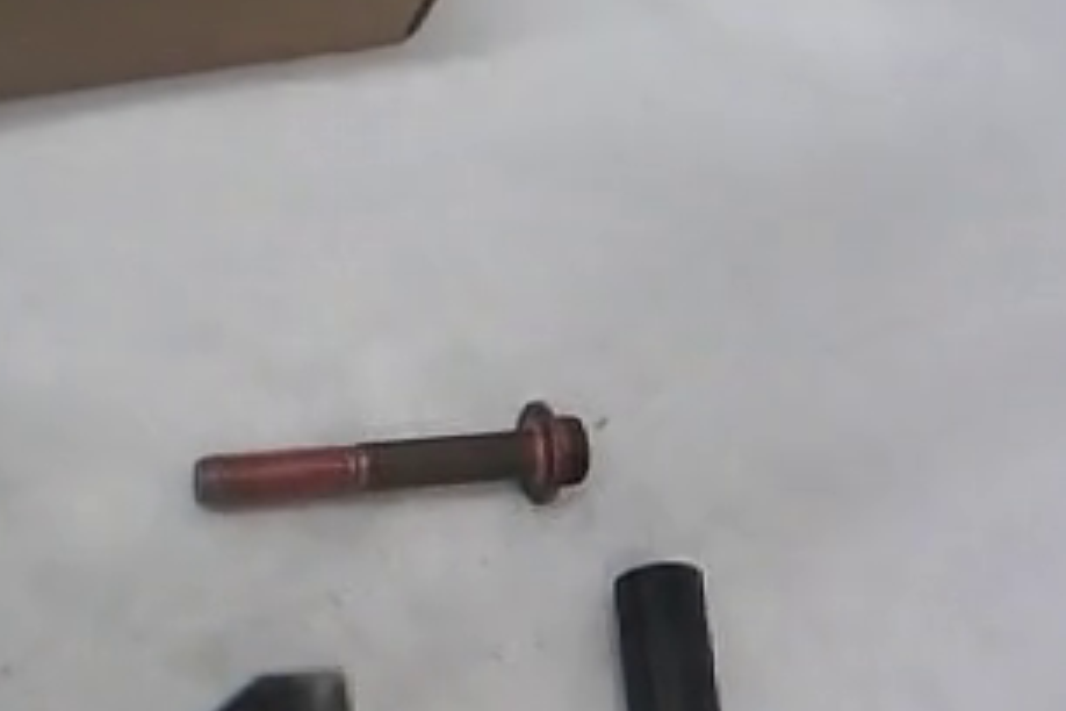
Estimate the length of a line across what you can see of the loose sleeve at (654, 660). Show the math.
True size ≈ 1.7 cm
Opposite edges: (622, 665), (712, 654)
Size in the image = √((712 - 622)² + (665 - 654)²) = 91 px
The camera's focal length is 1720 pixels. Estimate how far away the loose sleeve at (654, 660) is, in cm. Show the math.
Depth = focal length · true size / size in the image = 1720 · 1.7 / 91 = 32.1 cm
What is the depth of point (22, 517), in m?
0.288
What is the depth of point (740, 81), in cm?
41.9
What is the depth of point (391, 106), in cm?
36.5
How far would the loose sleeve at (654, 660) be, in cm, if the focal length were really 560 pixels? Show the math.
Depth = focal length · true size / size in the image = 560 · 1.7 / 91 = 10.5 cm
